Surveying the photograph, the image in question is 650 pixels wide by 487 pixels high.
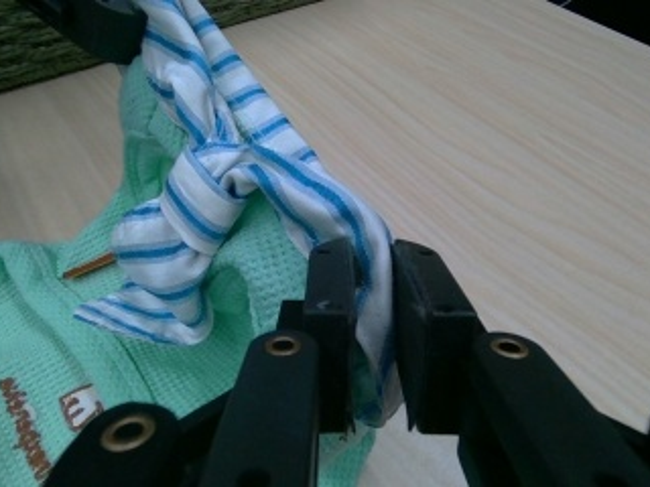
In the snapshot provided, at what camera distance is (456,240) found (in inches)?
8.74

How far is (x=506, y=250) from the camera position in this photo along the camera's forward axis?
220mm

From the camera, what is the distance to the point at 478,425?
0.220 feet

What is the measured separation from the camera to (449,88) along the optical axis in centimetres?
30.4

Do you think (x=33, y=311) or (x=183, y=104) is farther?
(x=33, y=311)

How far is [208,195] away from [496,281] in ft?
0.521

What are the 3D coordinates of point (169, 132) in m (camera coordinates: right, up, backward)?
(-0.044, 0.031, -0.124)

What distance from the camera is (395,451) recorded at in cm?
16.1

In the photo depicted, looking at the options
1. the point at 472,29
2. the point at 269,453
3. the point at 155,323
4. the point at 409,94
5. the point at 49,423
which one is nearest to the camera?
the point at 269,453

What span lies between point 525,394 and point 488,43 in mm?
353

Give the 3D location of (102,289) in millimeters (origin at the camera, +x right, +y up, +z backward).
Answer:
(-99, -20, -195)

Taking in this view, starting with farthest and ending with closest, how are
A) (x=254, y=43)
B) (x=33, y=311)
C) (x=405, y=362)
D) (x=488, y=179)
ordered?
1. (x=254, y=43)
2. (x=488, y=179)
3. (x=33, y=311)
4. (x=405, y=362)

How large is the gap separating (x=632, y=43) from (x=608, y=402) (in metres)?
0.325

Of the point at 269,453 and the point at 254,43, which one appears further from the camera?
the point at 254,43

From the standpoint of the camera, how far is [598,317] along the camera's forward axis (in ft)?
0.653

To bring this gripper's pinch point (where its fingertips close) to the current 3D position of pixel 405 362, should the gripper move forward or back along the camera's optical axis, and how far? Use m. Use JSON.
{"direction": "back", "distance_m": 0.031}

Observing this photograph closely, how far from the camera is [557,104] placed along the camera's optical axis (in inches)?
11.80

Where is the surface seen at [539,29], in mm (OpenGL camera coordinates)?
(179, 179, -365)

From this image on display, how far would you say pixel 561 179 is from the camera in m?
0.254

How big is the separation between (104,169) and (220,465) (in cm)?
23.3

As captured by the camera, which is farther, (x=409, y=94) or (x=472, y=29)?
(x=472, y=29)

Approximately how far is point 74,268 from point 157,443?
17.6cm

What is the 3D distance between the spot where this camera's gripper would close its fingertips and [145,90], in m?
0.080

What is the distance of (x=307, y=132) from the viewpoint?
0.877ft

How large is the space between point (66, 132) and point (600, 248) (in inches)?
11.96

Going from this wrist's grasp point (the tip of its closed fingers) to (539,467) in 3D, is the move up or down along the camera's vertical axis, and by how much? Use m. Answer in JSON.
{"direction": "down", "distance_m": 0.018}

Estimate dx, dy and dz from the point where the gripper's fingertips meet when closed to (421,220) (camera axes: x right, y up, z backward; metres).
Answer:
(0.041, 0.019, -0.116)
